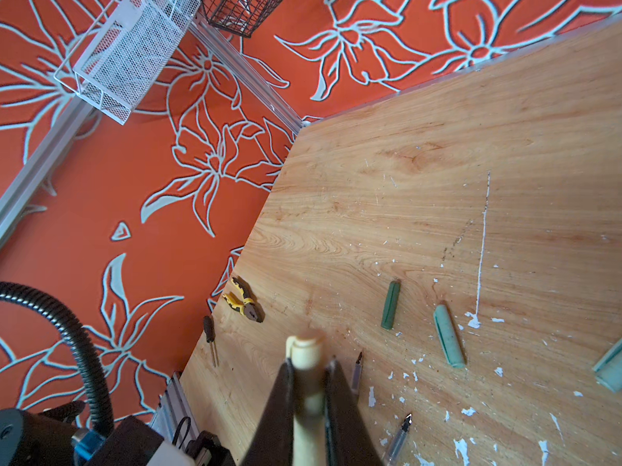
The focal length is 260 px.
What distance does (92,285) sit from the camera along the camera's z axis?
0.56 meters

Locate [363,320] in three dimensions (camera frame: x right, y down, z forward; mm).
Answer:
(72, 112, 363)

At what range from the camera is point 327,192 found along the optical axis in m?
0.55

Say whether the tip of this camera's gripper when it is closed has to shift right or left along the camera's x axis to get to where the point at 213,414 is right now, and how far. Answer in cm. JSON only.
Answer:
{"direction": "left", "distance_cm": 18.2}

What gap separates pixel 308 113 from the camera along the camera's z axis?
0.77m

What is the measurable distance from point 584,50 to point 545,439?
1.306 feet

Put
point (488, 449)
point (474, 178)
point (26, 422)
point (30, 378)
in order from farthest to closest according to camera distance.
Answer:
1. point (30, 378)
2. point (474, 178)
3. point (488, 449)
4. point (26, 422)

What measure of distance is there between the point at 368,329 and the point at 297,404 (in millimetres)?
285

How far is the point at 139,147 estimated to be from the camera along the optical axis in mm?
587

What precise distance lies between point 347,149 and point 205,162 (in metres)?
0.37

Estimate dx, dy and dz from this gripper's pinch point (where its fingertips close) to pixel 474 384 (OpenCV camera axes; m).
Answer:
(0.156, 0.086, 0.156)

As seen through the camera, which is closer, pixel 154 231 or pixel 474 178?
pixel 474 178

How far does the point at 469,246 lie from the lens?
30.7cm

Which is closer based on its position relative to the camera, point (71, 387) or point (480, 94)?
point (480, 94)

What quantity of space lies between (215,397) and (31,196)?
49.3 cm

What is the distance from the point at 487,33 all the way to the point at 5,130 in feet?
2.71

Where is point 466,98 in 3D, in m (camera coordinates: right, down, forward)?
(0.242, -0.196, 0.400)

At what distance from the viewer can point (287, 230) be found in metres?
0.59

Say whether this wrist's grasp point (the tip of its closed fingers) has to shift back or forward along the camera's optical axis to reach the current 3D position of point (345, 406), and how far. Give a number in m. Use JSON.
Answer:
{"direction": "back", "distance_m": 0.024}

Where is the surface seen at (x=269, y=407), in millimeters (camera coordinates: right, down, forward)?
(-11, 44, 72)

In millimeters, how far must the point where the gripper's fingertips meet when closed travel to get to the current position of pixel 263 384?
404

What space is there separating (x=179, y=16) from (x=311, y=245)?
563 millimetres

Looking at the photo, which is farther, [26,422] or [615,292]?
[615,292]

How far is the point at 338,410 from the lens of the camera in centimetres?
7.1

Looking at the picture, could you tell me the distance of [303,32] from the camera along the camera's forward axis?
0.54m

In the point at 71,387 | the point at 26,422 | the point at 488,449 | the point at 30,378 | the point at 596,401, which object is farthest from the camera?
the point at 71,387

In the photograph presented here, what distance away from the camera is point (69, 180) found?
52.2 centimetres
